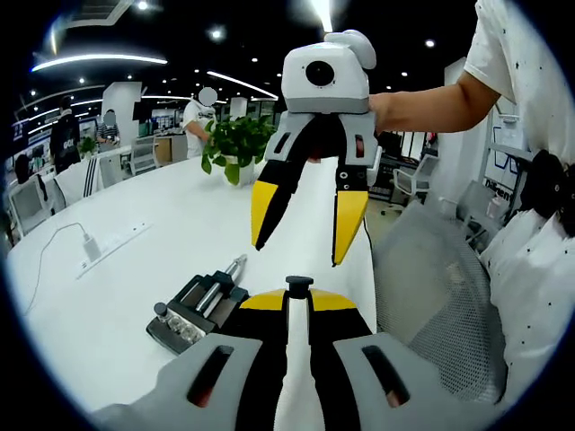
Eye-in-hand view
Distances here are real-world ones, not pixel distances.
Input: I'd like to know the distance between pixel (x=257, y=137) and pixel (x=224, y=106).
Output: 594 centimeters
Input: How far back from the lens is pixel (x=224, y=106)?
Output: 528 centimeters
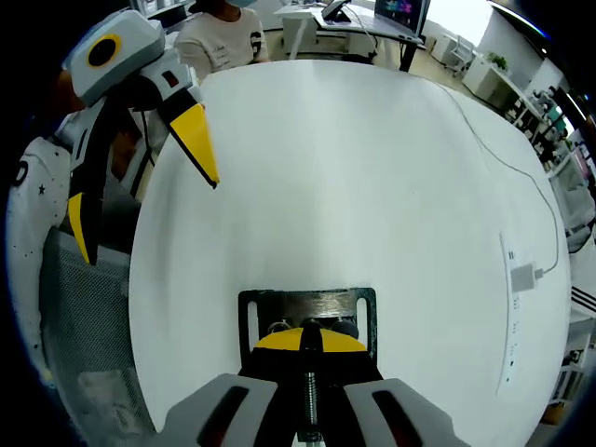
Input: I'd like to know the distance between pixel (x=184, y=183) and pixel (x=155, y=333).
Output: 20 centimeters
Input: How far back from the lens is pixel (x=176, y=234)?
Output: 21 centimeters
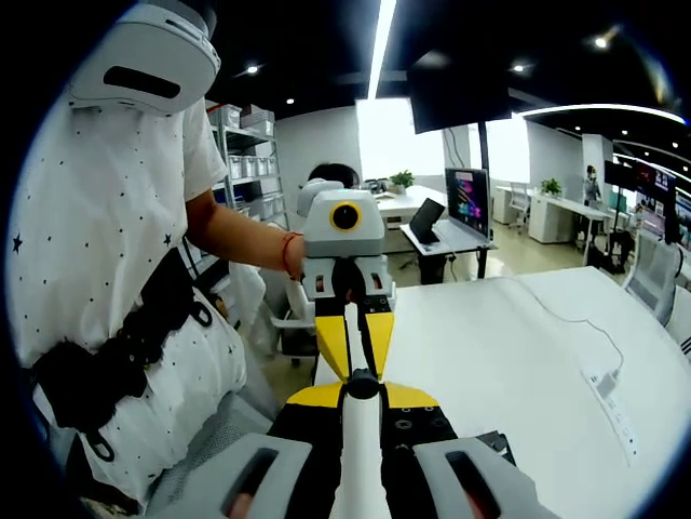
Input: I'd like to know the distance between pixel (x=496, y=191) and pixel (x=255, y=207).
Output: 412 centimeters
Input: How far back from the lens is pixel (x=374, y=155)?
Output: 379 centimeters
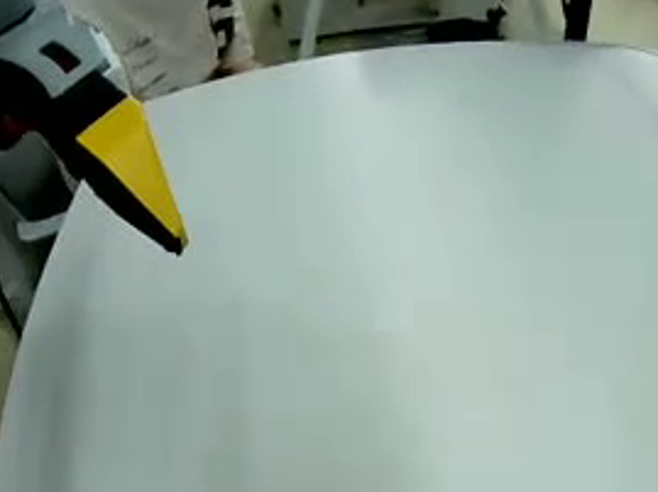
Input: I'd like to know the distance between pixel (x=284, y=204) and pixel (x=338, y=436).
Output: 18 centimeters
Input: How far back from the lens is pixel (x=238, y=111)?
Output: 48 centimeters
